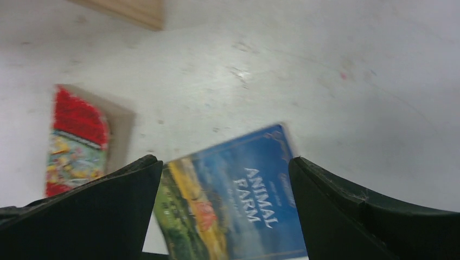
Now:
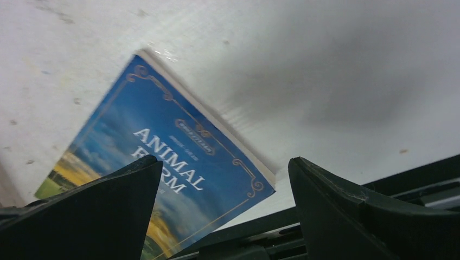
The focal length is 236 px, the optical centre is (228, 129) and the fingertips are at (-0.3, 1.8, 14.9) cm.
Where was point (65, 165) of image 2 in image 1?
[179, 165]
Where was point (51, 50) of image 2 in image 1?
[221, 95]
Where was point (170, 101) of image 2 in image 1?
[284, 160]
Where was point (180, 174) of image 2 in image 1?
[261, 209]
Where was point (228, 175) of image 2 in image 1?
[297, 226]
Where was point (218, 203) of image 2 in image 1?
[278, 243]
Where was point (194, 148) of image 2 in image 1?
[282, 197]
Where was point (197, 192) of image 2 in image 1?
[266, 228]
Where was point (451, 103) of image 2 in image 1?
out of view
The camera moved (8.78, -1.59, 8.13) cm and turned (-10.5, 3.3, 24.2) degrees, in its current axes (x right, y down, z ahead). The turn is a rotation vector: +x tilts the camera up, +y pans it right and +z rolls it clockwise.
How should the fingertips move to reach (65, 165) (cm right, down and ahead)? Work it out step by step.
Same point in image 1: (179, 165)
Lens distortion: small
Corrected for the turn = (179, 165) rotated by (10.5, -3.3, -24.2) degrees = (176, 142)
Disparity in x = 176 - 65 = 111 px
Pixels from centre = 176 - 228 = -52 px
Depth = (focal length * move right - pixels from centre * move ahead) / disparity = (236 * 8.78 - (-52) * 8.13) / 111 = (2072.08 - (-422.76)) / 111 = 2494.84 / 111 = 22.5 cm
Right of the camera ≈ -15.8 cm
Down from the camera ≈ 3.4 cm
Offset = (right, down, depth) - fingertips = (-15.8, 3.4, 22.5) - (-0.3, 1.8, 14.9) = (-15.5, 1.6, 7.6) cm
Between the fingers? no
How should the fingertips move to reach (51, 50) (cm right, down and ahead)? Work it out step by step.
Same point in image 1: (221, 95)
Lens distortion: small
Corrected for the turn = (221, 95) rotated by (10.5, -3.3, -24.2) degrees = (184, 59)
Disparity in x = 184 - 51 = 133 px
Pixels from centre = 184 - 228 = -44 px
Depth = (focal length * move right - pixels from centre * move ahead) / disparity = (236 * 8.78 - (-44) * 8.13) / 133 = (2072.08 - (-357.72)) / 133 = 2429.8 / 133 = 18.3 cm
Right of the camera ≈ -13.9 cm
Down from the camera ≈ -6.2 cm
Offset = (right, down, depth) - fingertips = (-13.9, -6.2, 18.3) - (-0.3, 1.8, 14.9) = (-13.6, -8.0, 3.4) cm
Between the fingers? no
